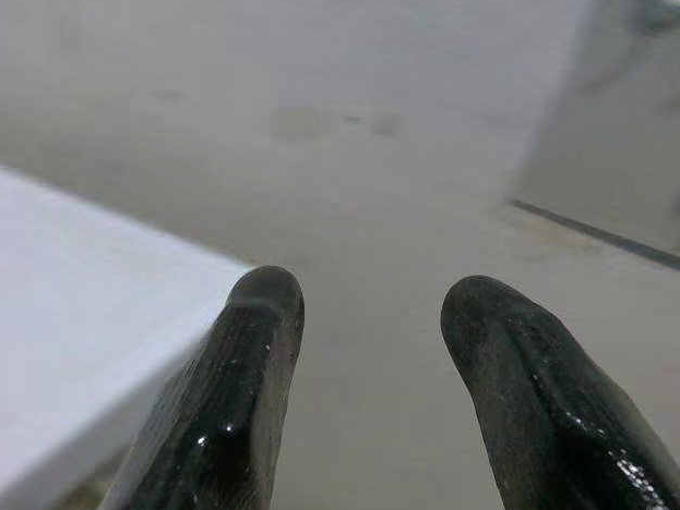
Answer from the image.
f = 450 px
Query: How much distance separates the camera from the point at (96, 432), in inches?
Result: 10.5 inches
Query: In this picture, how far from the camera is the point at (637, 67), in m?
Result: 0.344 metres
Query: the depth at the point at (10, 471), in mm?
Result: 228 millimetres
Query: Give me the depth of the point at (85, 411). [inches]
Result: 10.4 inches
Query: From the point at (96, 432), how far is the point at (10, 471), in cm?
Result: 4.5 centimetres
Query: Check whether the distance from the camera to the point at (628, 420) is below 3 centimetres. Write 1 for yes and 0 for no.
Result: 0
